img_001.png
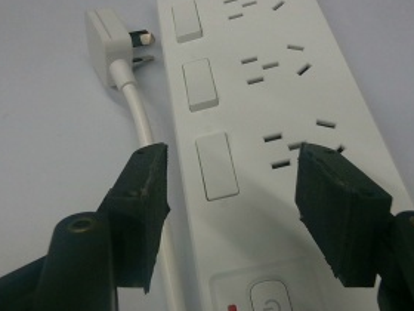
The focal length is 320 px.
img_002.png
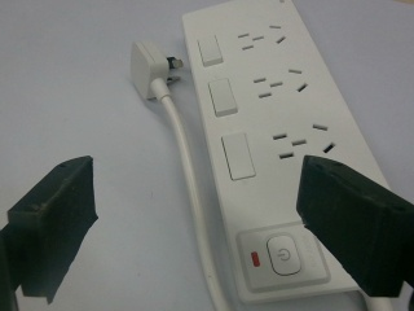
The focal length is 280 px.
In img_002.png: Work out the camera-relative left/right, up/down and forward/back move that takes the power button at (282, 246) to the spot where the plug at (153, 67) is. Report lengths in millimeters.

Left 67 mm / up 108 mm / forward 63 mm.

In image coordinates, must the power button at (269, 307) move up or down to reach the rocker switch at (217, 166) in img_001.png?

Up.

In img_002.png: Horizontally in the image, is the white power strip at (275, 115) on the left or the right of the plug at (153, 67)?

Right.

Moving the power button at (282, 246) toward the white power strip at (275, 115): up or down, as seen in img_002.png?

Up.

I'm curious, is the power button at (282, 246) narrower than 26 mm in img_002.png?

Yes.

